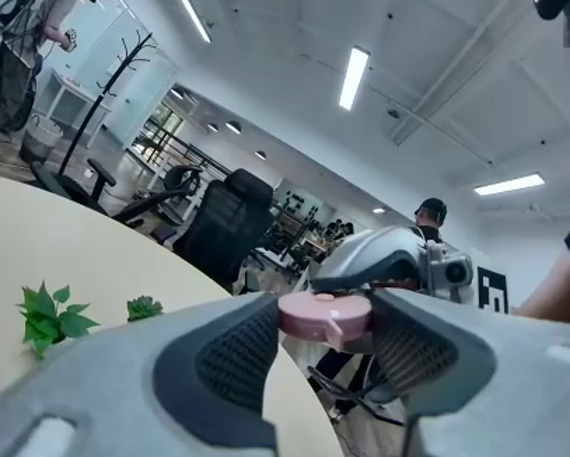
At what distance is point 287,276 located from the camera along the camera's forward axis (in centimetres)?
405.3

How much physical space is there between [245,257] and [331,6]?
3.273 metres

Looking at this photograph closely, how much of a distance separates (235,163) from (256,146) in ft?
2.158

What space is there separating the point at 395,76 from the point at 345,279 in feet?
11.719

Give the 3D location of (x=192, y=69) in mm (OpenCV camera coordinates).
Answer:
(-2425, -3700, 4172)

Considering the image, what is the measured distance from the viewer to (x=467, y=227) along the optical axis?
3.590 metres

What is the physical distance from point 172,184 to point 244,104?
154.94 inches

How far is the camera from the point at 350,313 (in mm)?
100

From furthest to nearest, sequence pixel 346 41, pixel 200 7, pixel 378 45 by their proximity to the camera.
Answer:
pixel 200 7 > pixel 346 41 > pixel 378 45

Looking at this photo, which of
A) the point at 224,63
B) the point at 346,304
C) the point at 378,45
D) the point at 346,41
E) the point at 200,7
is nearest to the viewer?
the point at 346,304

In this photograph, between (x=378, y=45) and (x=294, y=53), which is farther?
(x=294, y=53)

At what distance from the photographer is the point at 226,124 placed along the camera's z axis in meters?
4.903

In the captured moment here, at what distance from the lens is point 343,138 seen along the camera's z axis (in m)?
3.888

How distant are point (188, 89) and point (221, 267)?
15.876 feet

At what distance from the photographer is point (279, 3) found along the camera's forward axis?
2.238 m

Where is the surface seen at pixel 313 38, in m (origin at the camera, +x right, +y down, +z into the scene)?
(0.344, -3.114, 2.626)

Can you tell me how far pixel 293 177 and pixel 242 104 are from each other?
2.007 metres

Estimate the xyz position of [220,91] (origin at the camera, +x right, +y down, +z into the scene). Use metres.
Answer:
(-1.555, -2.964, 4.120)

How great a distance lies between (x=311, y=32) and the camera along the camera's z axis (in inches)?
99.32

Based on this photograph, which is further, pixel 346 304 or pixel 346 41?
pixel 346 41

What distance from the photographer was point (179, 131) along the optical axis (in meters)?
5.095

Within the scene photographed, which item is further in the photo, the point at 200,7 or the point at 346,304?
the point at 200,7

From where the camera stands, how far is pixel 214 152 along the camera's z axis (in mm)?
5049
